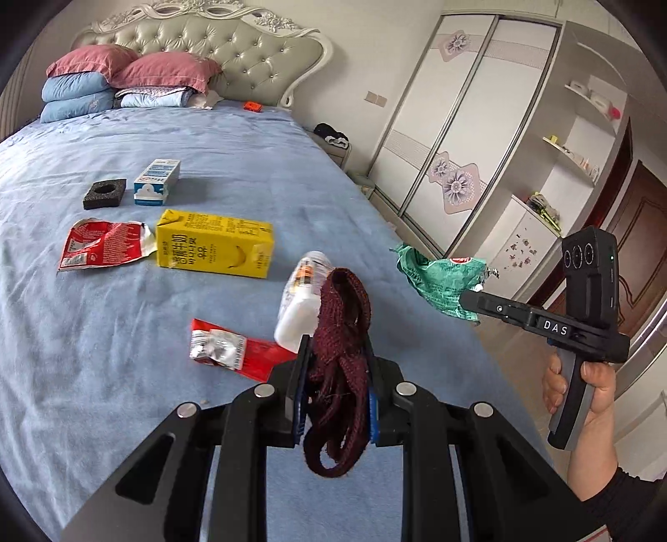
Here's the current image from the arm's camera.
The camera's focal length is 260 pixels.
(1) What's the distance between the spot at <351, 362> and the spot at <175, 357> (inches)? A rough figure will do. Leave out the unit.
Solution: 6
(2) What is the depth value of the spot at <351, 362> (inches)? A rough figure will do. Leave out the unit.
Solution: 4
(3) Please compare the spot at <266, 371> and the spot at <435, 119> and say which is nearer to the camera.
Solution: spot at <266, 371>
